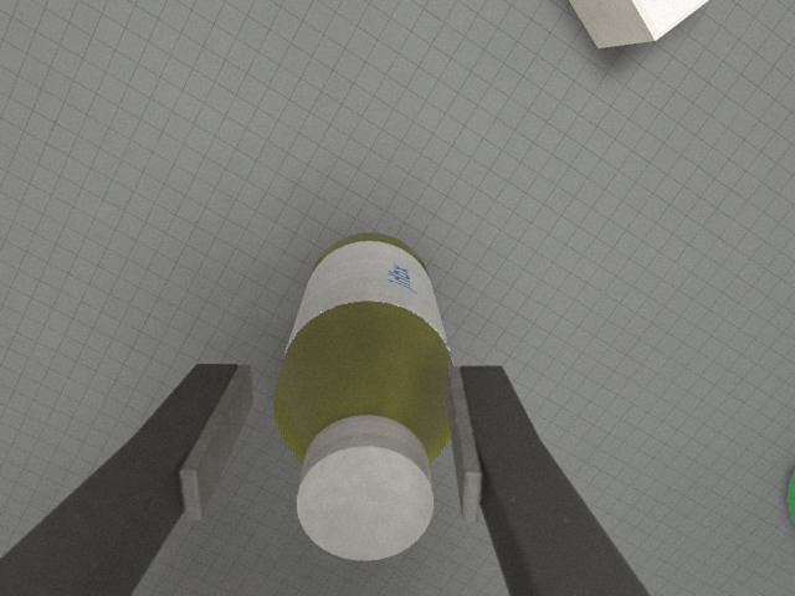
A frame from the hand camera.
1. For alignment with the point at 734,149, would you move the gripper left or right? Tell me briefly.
Right, that's it.
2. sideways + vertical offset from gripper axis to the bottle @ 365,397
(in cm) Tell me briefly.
Roughly 0.2 centimeters right and 1.3 centimeters down.
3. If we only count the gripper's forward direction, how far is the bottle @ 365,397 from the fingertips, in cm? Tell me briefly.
1.9 centimeters forward.
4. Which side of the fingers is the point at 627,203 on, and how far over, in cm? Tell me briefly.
From here, 10.6 centimeters right.
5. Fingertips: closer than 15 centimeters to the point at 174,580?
no
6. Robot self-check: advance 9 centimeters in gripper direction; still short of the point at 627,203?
yes
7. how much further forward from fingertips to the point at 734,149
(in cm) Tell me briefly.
That'd be 14.9 centimeters.
